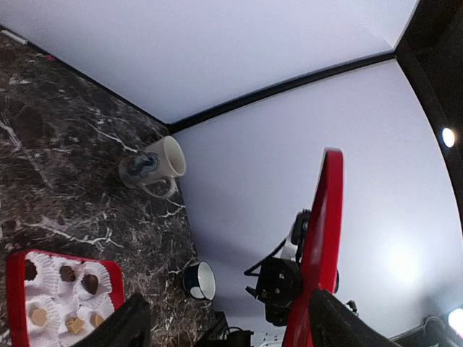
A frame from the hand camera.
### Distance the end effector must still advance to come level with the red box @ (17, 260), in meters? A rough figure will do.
0.09

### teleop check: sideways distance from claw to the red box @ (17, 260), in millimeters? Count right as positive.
-257

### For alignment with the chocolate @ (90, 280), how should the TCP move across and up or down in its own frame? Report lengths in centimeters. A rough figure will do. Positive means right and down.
-22, 21

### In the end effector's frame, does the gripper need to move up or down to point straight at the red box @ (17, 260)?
down

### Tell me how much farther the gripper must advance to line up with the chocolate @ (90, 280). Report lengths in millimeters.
178

